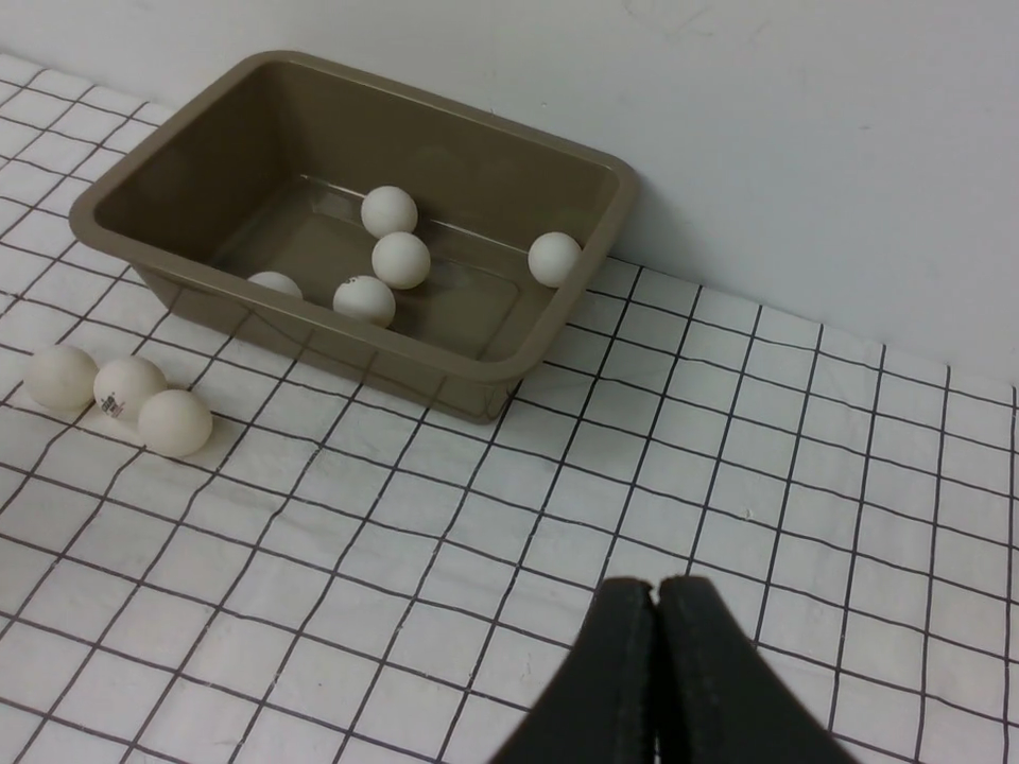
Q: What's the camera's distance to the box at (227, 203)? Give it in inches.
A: approx. 27.3 in
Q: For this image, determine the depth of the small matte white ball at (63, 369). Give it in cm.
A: approx. 58.4 cm
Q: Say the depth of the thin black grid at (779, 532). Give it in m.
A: approx. 0.601 m
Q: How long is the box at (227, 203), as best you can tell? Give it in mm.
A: approx. 305 mm
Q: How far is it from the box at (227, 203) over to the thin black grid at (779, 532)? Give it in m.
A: approx. 0.452 m
